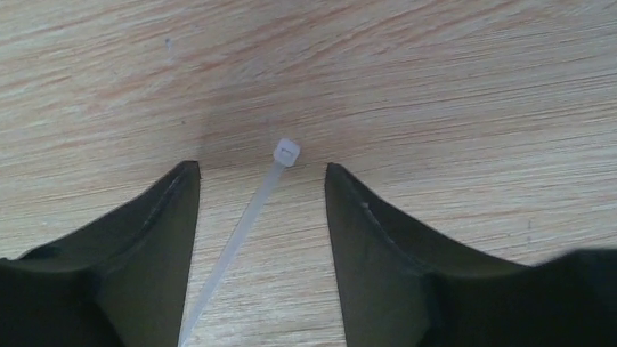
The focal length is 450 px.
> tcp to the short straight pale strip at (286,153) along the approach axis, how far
0.3 in
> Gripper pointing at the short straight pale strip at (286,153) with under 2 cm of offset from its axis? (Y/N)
Y
